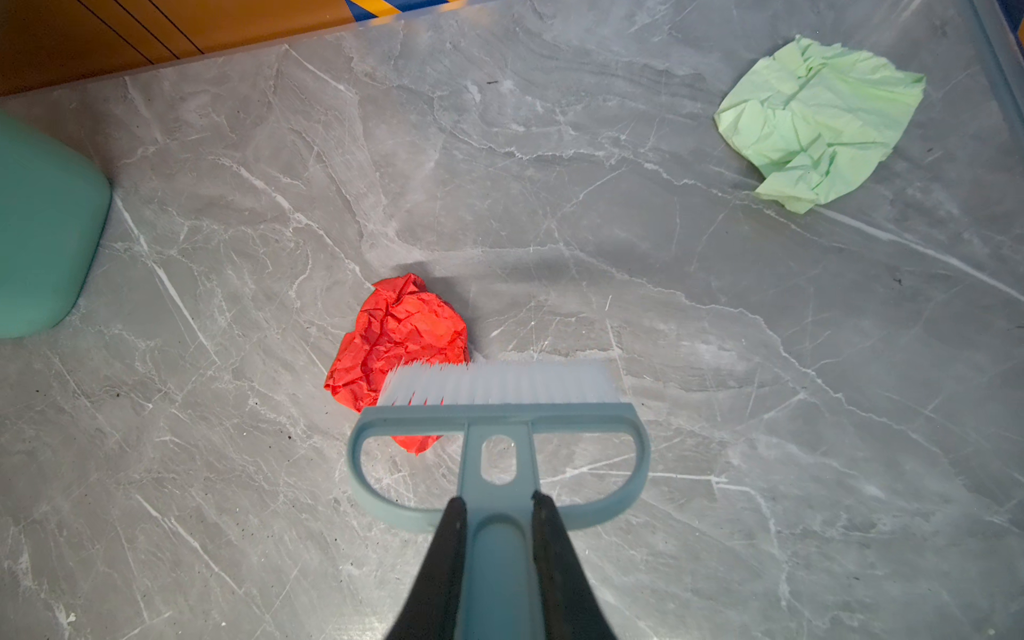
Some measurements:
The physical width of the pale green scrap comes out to 11.0 cm.
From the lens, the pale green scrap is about 25.4 cm away.
